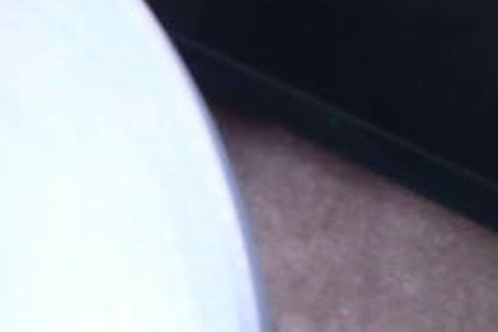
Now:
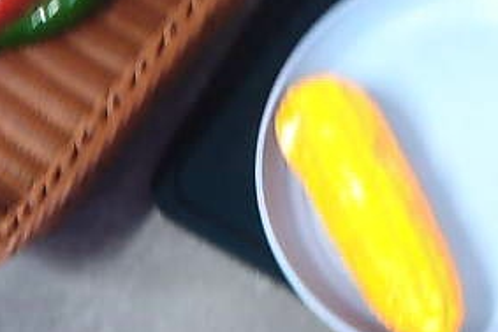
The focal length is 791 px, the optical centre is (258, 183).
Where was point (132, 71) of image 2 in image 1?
out of view
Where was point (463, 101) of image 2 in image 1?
out of view
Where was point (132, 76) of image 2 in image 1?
out of view
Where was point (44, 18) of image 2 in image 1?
out of view
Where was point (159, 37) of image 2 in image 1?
out of view
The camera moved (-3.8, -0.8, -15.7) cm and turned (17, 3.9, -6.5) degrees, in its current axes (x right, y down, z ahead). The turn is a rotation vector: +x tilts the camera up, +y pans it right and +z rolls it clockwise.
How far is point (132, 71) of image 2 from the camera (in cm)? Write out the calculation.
Match in image 1: out of view, so can't triangulate
Estimated depth ~ 36.7 cm
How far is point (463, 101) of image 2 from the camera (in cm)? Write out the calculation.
Match in image 1: out of view, so can't triangulate
Estimated depth ~ 38.2 cm
